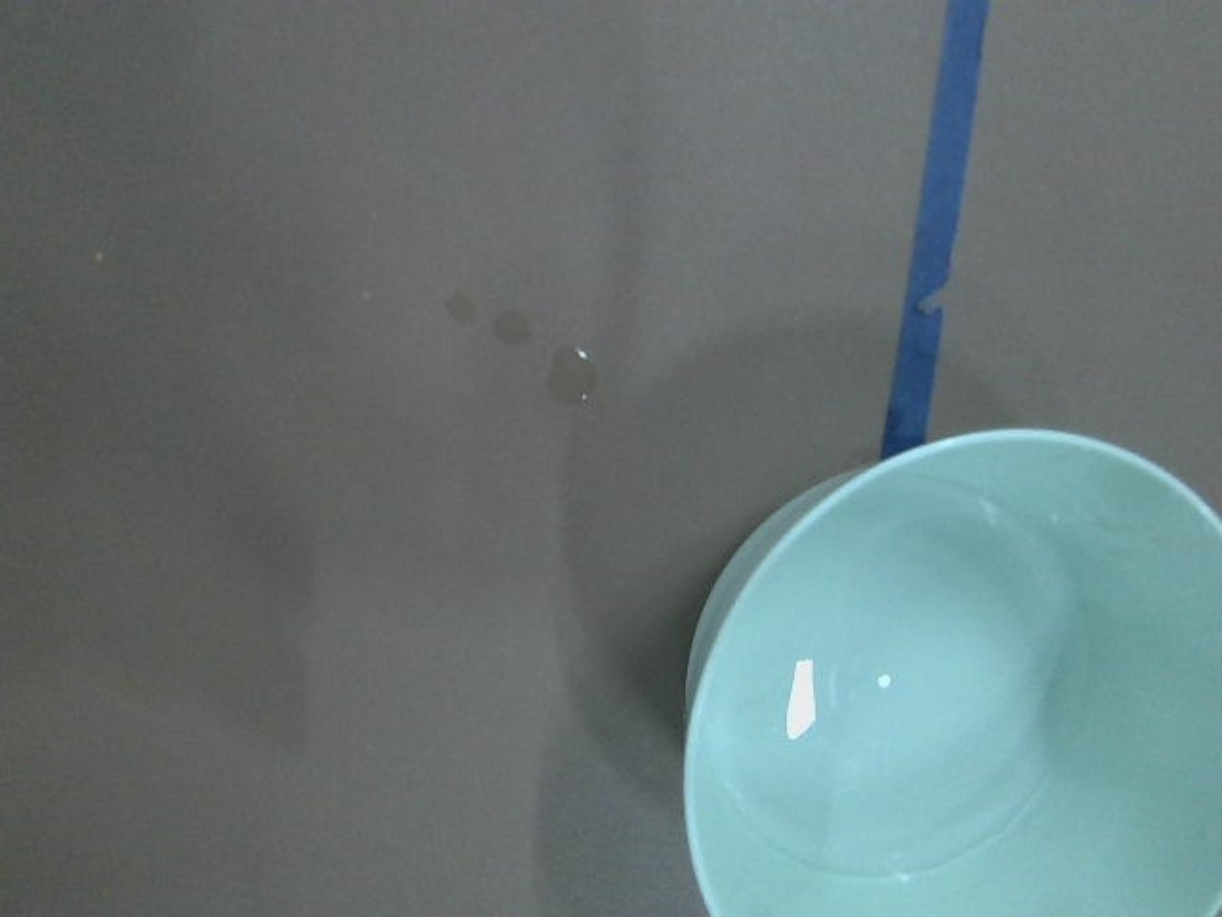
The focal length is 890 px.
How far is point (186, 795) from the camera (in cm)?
19.2
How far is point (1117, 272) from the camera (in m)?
0.206
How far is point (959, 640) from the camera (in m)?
0.208
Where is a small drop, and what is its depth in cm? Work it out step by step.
Position in the image: (575, 377)
Endpoints: (572, 346), (572, 404)
Apparent span = 404 − 346 = 58 px
True span ≈ 1.2 cm
Distance = focal length × true span / apparent span = 890 × 1.2 / 58 = 18.4 cm
